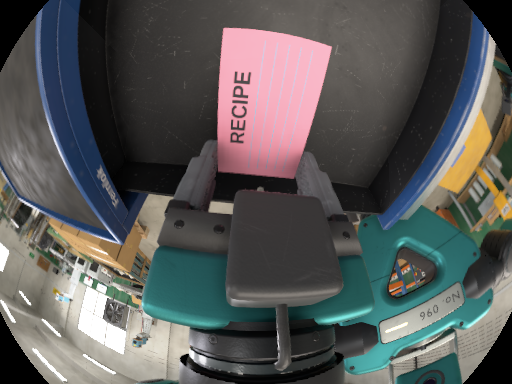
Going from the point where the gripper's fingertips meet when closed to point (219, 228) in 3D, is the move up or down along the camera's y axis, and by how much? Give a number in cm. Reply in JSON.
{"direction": "down", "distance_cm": 4.7}

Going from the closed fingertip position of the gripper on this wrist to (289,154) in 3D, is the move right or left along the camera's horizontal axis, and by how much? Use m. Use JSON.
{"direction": "right", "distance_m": 0.027}

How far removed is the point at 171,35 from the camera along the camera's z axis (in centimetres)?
10.3

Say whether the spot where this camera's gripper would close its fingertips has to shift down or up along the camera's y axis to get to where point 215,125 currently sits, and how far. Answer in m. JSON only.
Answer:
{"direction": "up", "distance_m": 0.045}

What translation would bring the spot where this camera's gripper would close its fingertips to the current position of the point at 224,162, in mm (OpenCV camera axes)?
(-32, 4, 1)

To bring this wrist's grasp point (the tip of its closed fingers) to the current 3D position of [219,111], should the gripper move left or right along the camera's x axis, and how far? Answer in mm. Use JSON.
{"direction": "left", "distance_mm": 31}

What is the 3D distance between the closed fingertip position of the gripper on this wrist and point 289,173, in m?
0.03

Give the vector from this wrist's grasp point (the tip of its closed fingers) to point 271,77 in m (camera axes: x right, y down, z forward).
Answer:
(0.008, -0.050, -0.053)

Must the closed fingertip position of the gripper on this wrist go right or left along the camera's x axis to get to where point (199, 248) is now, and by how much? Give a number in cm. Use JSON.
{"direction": "left", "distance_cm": 2.5}

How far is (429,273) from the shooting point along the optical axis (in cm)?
17.2

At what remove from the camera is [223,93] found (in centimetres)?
11.1

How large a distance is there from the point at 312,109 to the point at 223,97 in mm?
70

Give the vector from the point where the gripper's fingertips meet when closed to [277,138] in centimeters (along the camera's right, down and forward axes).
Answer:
(1.5, -1.3, -1.7)

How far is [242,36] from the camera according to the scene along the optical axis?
0.08 m

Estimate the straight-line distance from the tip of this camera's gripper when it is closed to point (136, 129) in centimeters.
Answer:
17.1

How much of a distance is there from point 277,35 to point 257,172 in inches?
4.79

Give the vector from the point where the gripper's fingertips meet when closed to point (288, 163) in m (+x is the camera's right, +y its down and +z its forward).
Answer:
(0.028, 0.005, 0.001)

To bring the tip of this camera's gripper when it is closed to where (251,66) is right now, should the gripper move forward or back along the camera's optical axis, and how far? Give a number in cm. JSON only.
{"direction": "back", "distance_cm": 5.9}

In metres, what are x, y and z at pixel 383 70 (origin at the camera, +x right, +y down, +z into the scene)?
(0.147, -0.140, 0.120)

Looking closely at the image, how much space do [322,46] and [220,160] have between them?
13.0 cm
